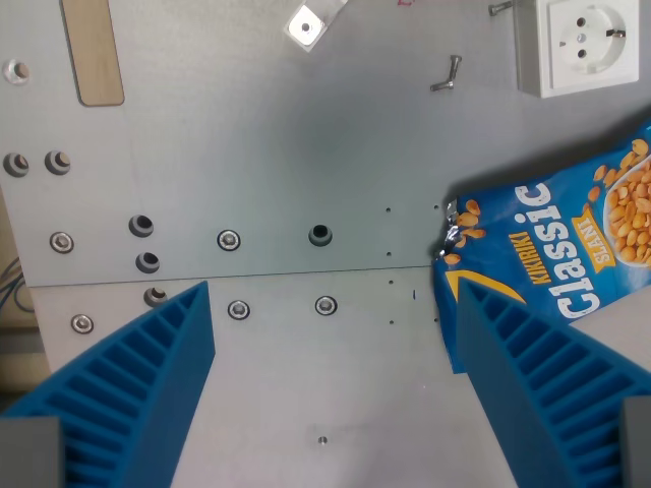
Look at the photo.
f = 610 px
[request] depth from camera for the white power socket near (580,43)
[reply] 0.385 metres
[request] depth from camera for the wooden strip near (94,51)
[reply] 0.415 metres
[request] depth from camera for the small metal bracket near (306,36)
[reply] 0.396 metres
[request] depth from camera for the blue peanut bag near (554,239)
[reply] 0.427 metres
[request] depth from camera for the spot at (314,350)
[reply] 0.503 metres
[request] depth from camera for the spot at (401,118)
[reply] 0.434 metres
